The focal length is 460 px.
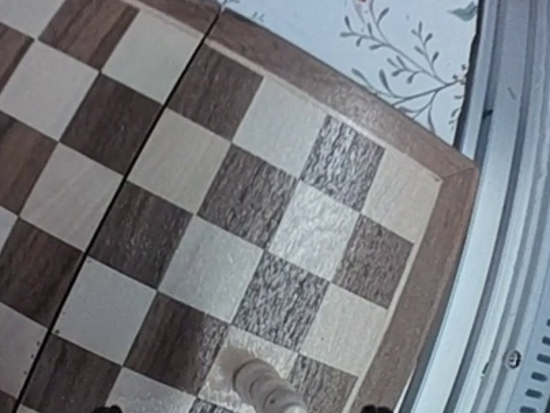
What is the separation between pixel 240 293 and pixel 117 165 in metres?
0.065

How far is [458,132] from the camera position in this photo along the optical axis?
9.43 inches

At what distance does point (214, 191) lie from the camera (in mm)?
170

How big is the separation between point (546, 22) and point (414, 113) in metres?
0.154

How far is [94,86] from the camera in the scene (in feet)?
0.521

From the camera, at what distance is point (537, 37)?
10.67 inches

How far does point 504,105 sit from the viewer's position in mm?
253

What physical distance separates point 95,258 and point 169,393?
5.6 cm

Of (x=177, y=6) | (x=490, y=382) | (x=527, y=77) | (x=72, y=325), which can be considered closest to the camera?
(x=72, y=325)

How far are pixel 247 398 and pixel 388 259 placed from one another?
8.0 cm

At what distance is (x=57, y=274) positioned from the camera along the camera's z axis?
0.150 metres

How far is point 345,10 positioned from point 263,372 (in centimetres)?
17.8

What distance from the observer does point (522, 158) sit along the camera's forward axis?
25.3cm

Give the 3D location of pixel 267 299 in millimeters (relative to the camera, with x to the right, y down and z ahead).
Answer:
(-3, 35, 173)

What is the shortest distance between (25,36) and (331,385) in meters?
0.183

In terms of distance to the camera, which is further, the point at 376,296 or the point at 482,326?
the point at 482,326

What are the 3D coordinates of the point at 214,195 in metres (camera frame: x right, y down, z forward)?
(-0.022, -0.004, 0.169)

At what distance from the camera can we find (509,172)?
0.818 ft

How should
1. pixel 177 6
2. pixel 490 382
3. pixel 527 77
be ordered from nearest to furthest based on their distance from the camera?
1. pixel 177 6
2. pixel 490 382
3. pixel 527 77

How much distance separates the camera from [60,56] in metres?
0.156

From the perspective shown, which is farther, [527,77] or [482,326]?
[527,77]

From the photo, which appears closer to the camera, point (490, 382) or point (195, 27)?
point (195, 27)

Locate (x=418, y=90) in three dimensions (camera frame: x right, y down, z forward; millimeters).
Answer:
(77, -61, 234)
